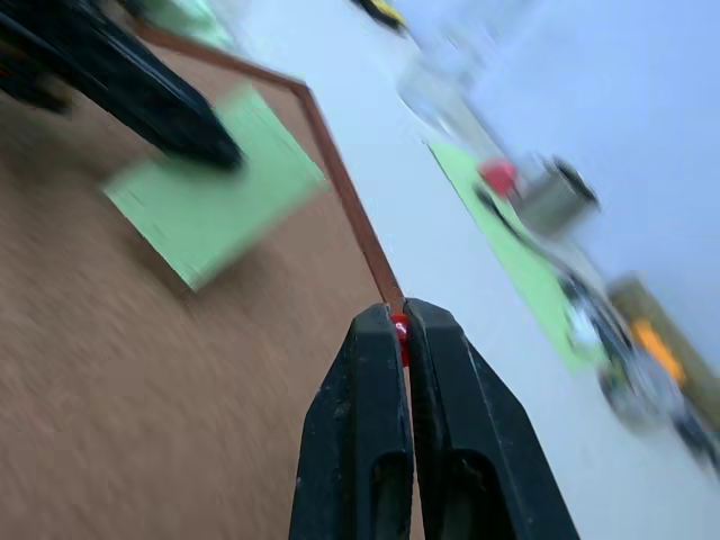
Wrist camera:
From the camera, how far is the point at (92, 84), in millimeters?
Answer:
166 millimeters.
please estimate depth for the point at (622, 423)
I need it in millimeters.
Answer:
386 millimeters.
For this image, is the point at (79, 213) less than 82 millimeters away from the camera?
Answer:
No.
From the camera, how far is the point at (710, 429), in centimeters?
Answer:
48.2 centimeters.
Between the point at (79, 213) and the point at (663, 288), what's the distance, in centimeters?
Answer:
63.6 centimeters.
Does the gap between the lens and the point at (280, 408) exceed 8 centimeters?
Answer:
Yes.
